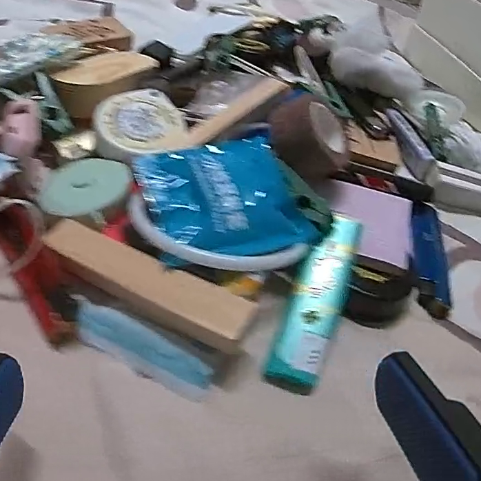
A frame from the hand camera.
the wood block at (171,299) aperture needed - 21mm
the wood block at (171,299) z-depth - 149mm
